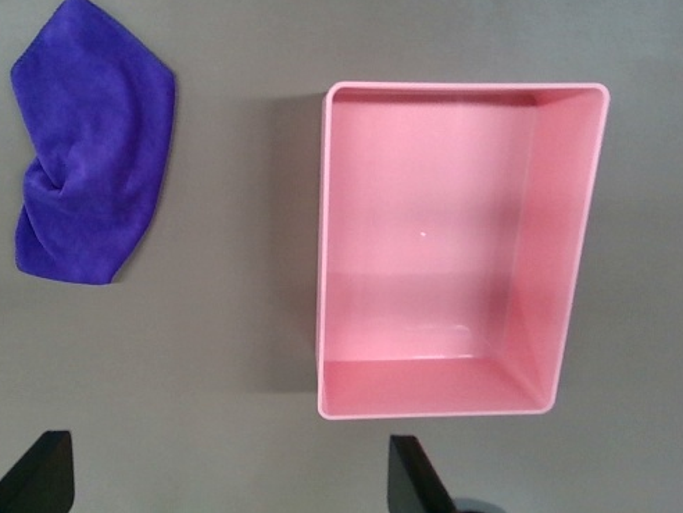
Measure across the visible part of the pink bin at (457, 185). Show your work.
Actual size ≈ 24.8 cm
Edge pixels: (320, 246), (579, 254)
Size in the image = √((579 − 320)² + (254 − 246)²) = 259 px
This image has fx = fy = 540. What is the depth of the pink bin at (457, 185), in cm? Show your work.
Depth = focal length × actual size / size in the image = 540 × 24.8 / 259 = 51.7 cm
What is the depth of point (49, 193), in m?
0.53
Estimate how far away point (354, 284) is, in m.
0.59
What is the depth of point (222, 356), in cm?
61.8
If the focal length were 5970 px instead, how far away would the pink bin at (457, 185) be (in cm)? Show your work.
Depth = focal length × actual size / size in the image = 5970 × 24.8 / 259 = 571.6 cm
